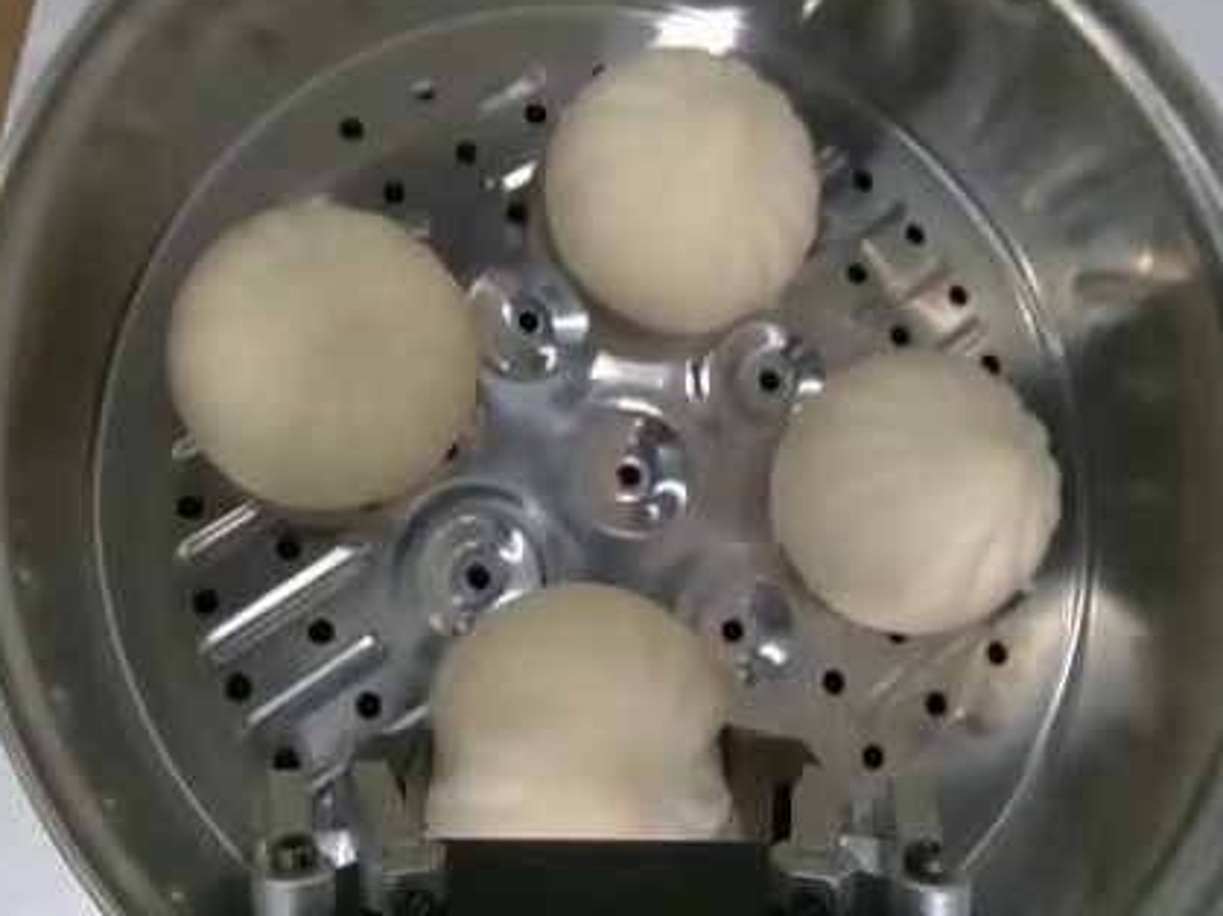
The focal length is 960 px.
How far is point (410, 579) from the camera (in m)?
0.249
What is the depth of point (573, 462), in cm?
25.9
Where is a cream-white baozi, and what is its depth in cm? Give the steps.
Location: (681, 188)
Opposite edges: (683, 51), (683, 331)
Span in pixels = 331 - 51 = 280 px
Physical span: about 6.8 cm
Distance from the camera = focal length * physical span / span in pixels = 960 * 6.8 / 280 = 23.3 cm
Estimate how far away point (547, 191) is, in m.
0.251
